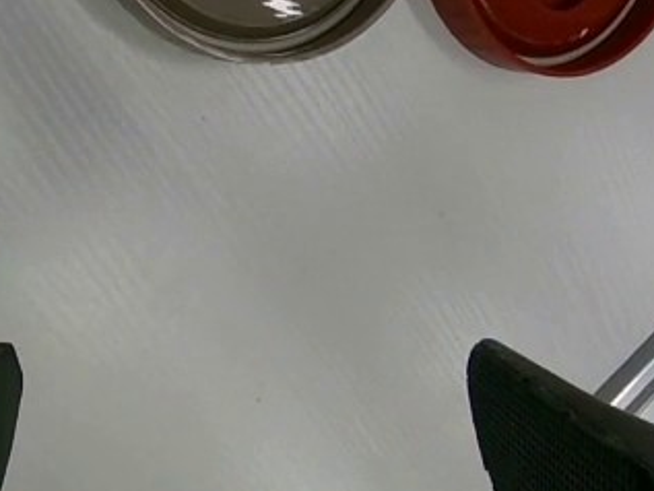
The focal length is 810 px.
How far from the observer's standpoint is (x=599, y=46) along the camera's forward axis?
32.5 cm

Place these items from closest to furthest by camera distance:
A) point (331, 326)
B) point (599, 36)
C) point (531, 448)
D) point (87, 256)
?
point (531, 448)
point (87, 256)
point (331, 326)
point (599, 36)

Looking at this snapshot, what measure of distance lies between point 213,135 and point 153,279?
5.1cm

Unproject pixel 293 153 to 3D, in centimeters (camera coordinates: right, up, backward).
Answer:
(-1.2, 3.1, -27.6)

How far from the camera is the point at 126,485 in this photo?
0.892 ft

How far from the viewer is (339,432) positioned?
0.314 meters

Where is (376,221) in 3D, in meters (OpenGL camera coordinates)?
(0.017, 0.009, -0.300)

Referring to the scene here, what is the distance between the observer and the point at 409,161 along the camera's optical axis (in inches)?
11.87

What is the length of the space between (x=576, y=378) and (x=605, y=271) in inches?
1.97

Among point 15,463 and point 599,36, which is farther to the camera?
point 599,36

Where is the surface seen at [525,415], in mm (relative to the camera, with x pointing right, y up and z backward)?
(29, -25, -122)

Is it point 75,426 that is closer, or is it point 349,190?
point 75,426

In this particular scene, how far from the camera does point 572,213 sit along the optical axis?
350 mm

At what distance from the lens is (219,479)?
0.291 meters

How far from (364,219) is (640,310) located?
0.535 feet

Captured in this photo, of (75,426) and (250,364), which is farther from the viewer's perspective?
(250,364)

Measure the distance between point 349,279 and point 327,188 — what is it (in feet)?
0.119

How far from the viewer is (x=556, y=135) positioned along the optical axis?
33.5cm

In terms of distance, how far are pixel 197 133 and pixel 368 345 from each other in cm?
10.9

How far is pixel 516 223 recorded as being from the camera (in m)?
0.336

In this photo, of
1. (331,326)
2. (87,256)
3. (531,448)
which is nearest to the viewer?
(531,448)

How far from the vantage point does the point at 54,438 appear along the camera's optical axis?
254mm
